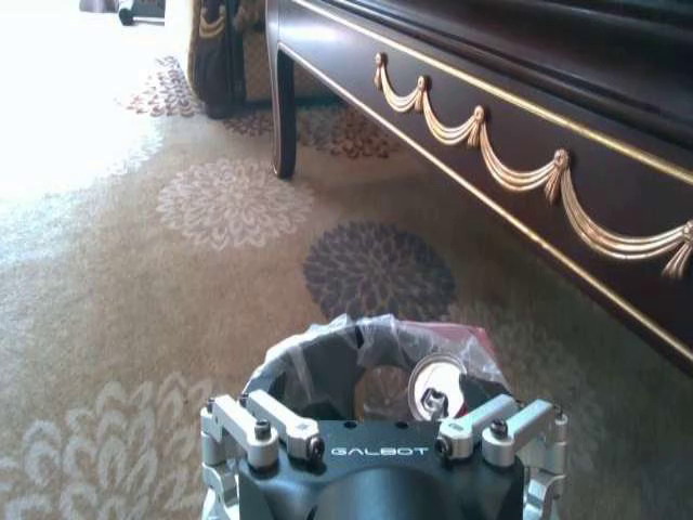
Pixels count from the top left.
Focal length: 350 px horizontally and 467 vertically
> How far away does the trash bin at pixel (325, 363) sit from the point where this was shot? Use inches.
12.7
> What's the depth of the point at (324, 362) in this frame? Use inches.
12.7
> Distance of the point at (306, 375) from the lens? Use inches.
12.4
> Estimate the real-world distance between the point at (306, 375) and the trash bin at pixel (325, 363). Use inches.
0.7
